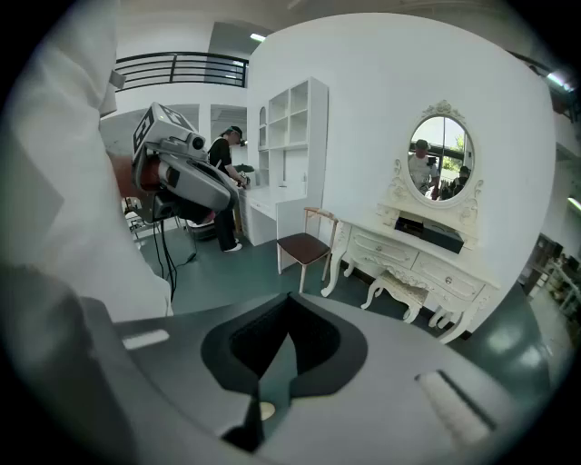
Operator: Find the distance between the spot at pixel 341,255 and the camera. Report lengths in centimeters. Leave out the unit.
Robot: 100.5
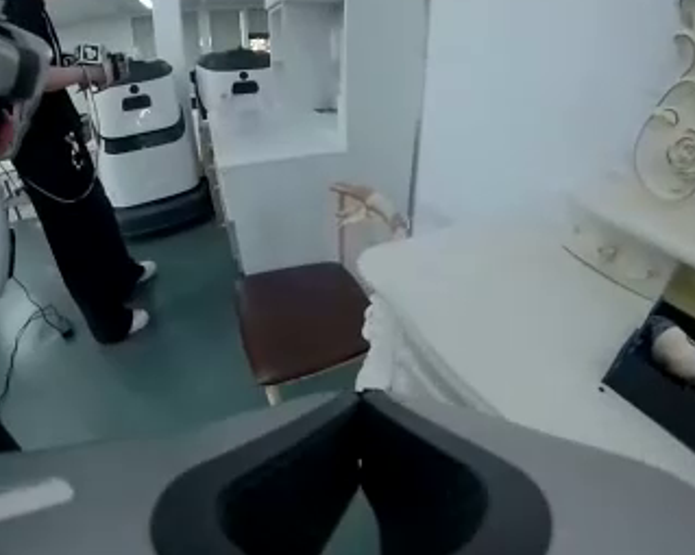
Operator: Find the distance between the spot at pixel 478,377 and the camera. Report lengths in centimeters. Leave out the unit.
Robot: 32.1
